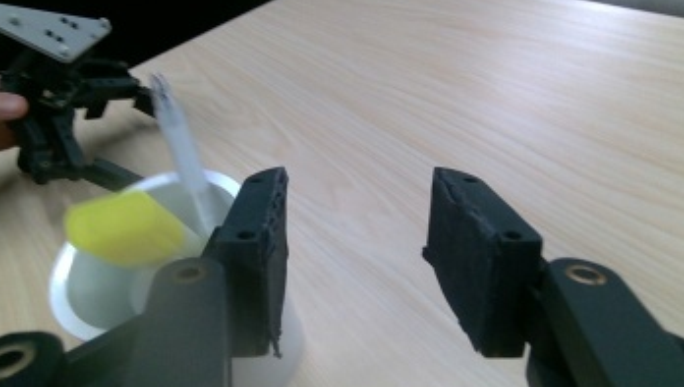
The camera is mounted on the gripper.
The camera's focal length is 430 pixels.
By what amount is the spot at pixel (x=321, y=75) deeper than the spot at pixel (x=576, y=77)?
The extra depth of the spot at pixel (x=321, y=75) over the spot at pixel (x=576, y=77) is 6.9 centimetres.
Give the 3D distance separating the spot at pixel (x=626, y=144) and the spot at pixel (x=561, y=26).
The direct distance between the spot at pixel (x=626, y=144) and the spot at pixel (x=561, y=26) works out to 17.8 centimetres.
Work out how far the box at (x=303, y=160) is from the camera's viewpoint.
I can't spot any box.
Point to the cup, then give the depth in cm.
(x=103, y=285), 18.9 centimetres
